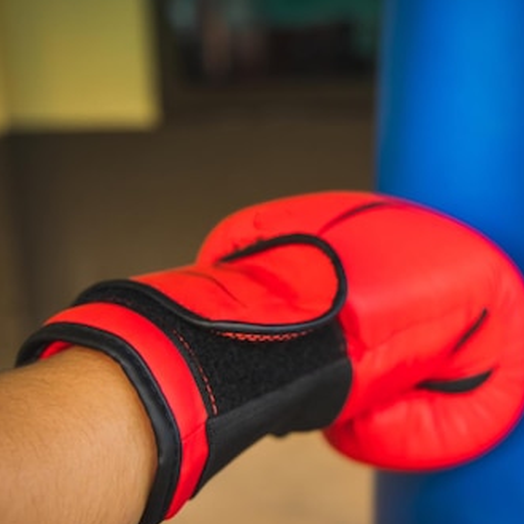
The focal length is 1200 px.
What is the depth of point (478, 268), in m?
0.659
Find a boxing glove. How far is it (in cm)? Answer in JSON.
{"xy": [319, 340], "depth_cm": 59.8}
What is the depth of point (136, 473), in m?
0.517
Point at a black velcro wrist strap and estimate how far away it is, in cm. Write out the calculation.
Location: (220, 376)
Edges: (23, 348), (341, 405)
Apparent size = √((341 − 23)² + (405 − 348)²) = 323 px
True size ≈ 15.0 cm
Depth = focal length × true size ÷ apparent size = 1200 × 15.0 ÷ 323 = 55.7 cm
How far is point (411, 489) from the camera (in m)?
0.781
